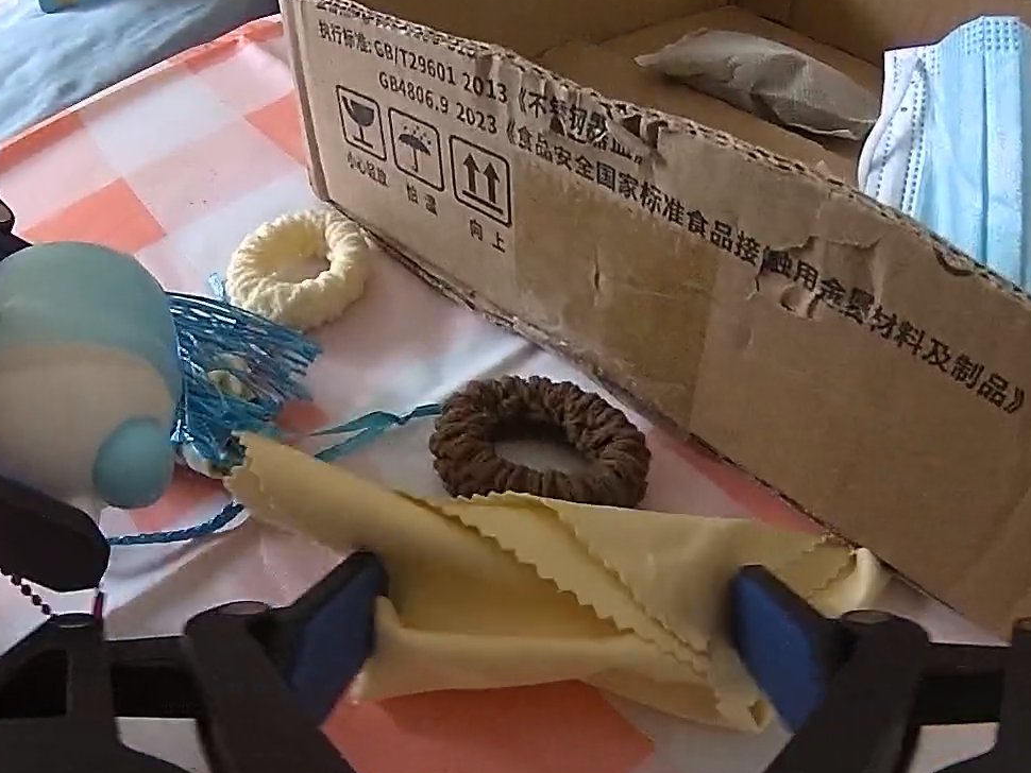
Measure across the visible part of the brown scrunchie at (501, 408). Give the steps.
True span ≈ 4.8 cm
Edge pixels: (433, 432), (646, 446)
Span in pixels = √((646 - 433)² + (446 - 432)²) = 213 px
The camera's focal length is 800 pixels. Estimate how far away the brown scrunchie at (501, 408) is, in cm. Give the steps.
Depth = focal length · true span / span in pixels = 800 · 4.8 / 213 = 18.0 cm
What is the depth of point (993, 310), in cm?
11.2
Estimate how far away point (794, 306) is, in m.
0.14
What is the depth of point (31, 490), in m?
0.11
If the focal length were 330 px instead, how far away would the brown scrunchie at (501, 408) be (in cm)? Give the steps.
Depth = focal length · true span / span in pixels = 330 · 4.8 / 213 = 7.4 cm
